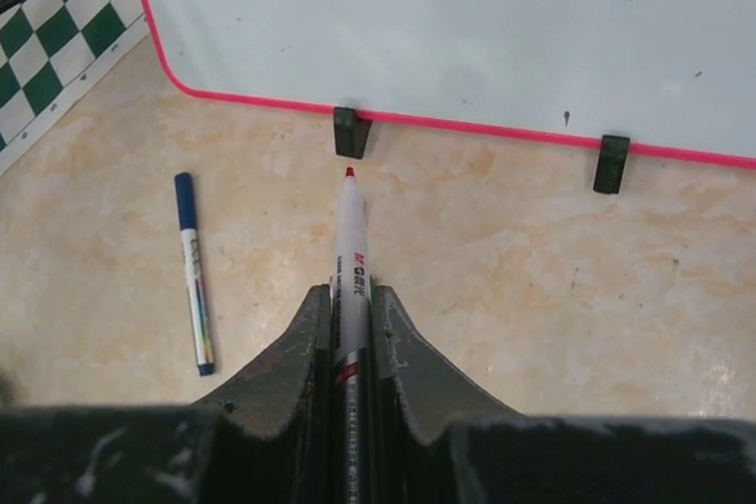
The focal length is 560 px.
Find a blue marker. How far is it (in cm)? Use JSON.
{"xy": [184, 181], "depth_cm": 39.5}
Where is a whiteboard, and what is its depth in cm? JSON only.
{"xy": [693, 27], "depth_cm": 24.0}
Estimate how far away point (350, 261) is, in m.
0.148
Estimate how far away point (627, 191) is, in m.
0.305
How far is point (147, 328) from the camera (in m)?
0.393
